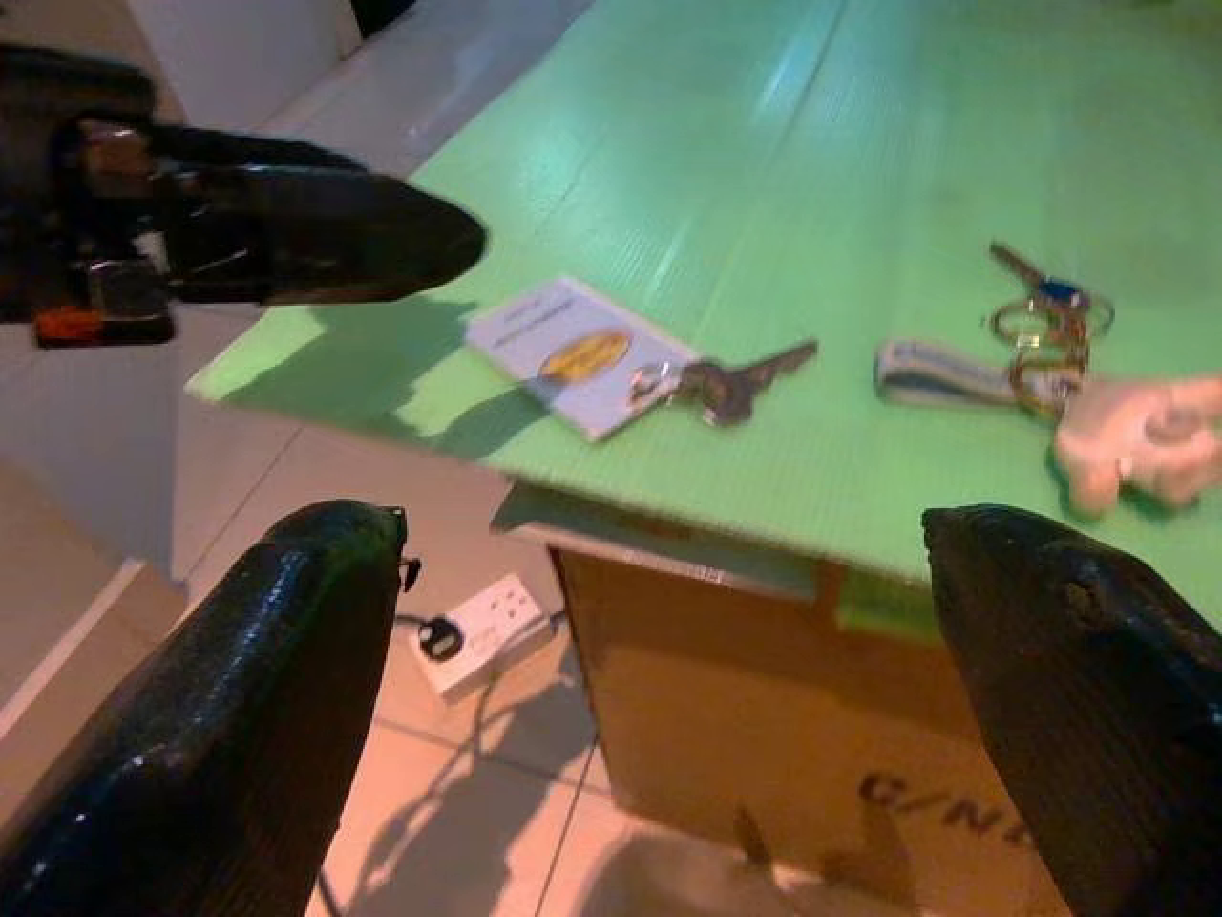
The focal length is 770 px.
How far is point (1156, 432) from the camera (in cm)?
19.9
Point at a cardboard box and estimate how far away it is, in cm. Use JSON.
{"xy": [821, 702], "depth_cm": 41.0}
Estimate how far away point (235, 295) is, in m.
0.168
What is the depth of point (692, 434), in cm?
23.7
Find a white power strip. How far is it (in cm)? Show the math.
Location: (503, 621)
Edge pixels: (422, 671), (537, 605)
Apparent size = sqrt((537 - 422)^2 + (671 - 605)^2) = 133 px
Physical size ≈ 13.4 cm
Distance = focal length * physical size / apparent size = 770 * 13.4 / 133 = 77.6 cm
